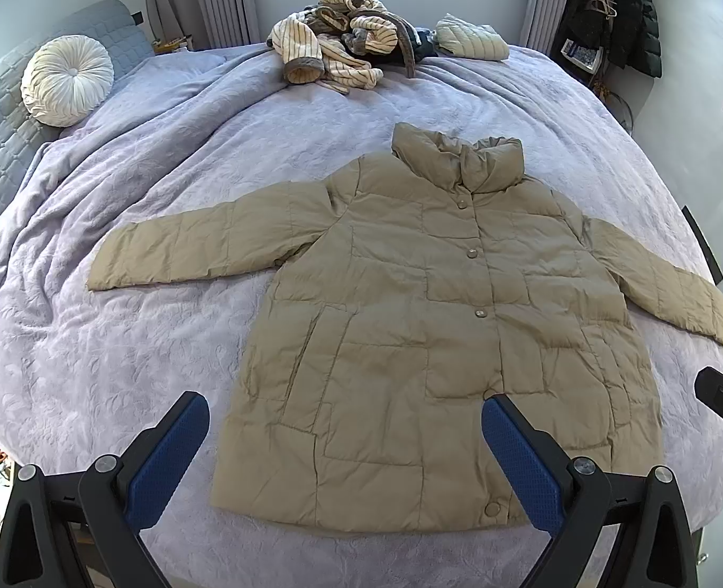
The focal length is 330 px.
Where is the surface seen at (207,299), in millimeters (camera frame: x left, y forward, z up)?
(206, 406, -7)

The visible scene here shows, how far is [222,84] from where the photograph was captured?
2.142 feet

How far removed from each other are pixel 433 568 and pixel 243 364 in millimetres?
299

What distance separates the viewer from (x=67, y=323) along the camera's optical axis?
0.366 m

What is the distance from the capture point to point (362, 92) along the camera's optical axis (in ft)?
2.323

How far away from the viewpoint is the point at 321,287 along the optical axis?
0.398 meters

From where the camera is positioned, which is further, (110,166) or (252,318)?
(110,166)

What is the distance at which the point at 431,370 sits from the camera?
13.43 inches

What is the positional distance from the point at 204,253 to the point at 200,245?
0.068 ft

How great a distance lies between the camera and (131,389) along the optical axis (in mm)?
327

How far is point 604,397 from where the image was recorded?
0.310m

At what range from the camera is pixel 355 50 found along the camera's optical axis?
0.707 metres

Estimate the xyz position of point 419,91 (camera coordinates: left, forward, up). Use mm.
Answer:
(-154, 713, 512)

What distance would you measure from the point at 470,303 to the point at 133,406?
433mm

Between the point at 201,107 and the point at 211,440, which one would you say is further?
the point at 201,107

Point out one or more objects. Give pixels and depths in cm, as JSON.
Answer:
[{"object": "tan puffer coat", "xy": [425, 320], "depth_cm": 36.8}, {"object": "lavender bed", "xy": [129, 342], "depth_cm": 36.4}]

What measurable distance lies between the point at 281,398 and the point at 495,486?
0.237m

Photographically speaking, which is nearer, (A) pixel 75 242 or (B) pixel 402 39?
(A) pixel 75 242
